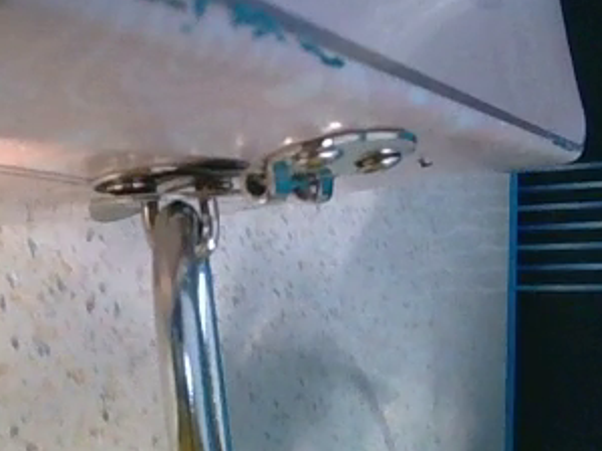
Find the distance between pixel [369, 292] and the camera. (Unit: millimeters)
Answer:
353 mm
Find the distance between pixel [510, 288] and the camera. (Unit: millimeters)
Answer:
674 mm
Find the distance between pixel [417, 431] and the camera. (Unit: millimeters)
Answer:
406 mm
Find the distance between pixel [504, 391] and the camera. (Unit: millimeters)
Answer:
604 mm
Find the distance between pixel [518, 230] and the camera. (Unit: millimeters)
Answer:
726 mm
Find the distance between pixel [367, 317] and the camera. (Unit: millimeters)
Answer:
349 mm
